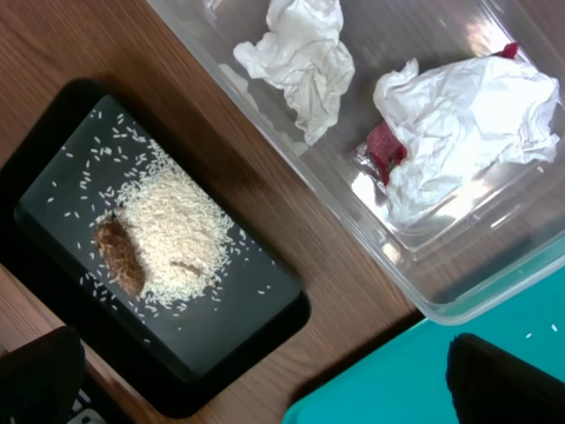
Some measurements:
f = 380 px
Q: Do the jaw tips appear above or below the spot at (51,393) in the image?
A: above
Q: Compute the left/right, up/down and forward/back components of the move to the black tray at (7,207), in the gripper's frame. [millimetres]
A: 246 millimetres to the left, 81 millimetres down, 252 millimetres forward
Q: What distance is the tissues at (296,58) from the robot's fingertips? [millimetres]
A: 240 millimetres
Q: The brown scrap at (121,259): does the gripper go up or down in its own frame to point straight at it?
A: down
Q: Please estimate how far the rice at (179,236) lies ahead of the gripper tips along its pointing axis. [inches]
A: 9.2 inches
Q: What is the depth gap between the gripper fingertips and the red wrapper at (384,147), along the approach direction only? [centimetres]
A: 19.8 centimetres
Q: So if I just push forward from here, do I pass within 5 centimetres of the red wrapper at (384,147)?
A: nope
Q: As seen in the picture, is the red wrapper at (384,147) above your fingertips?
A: yep
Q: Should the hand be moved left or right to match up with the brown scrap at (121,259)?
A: left
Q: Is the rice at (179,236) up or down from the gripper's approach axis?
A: down
